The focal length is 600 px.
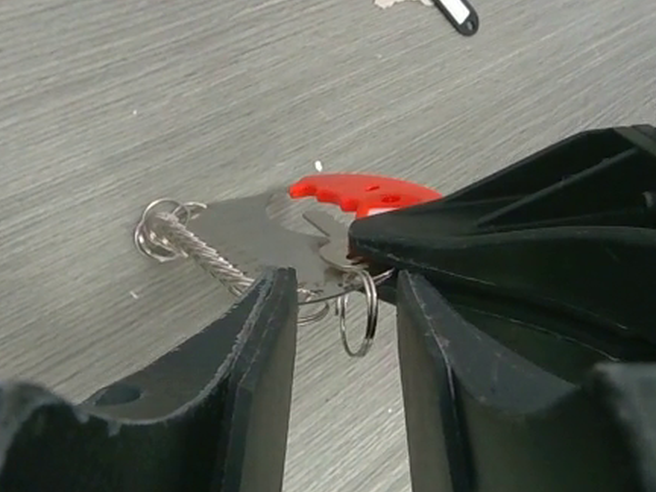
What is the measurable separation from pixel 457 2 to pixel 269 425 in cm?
34.5

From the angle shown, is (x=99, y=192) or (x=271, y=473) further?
(x=99, y=192)

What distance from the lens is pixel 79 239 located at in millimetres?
265

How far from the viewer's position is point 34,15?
26.8cm

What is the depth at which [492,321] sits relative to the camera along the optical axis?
137mm

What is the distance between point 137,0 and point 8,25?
0.192ft

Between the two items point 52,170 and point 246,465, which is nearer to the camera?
point 246,465

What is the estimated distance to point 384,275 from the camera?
16.2 centimetres

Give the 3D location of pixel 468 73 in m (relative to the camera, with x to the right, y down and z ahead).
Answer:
(0.090, -0.111, 0.373)

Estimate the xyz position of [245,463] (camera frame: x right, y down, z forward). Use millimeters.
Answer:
(-10, 27, 76)

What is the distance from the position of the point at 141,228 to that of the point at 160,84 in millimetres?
71

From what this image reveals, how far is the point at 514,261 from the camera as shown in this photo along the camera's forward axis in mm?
127

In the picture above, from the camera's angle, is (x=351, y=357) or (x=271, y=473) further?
(x=351, y=357)

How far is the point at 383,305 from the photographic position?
1.069 feet

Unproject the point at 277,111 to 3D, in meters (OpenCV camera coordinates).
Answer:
(-0.027, -0.071, 0.312)

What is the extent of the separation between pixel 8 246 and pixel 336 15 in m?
0.208

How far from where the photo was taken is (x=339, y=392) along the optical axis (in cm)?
30.8

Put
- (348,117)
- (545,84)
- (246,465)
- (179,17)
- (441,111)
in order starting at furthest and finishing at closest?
(545,84)
(441,111)
(348,117)
(179,17)
(246,465)

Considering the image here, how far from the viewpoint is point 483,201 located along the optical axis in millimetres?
166

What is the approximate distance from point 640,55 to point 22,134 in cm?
44.1

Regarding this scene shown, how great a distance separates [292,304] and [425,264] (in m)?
0.038

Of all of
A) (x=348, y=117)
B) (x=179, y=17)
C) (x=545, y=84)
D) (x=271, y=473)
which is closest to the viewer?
(x=271, y=473)

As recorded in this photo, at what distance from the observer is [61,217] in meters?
0.263
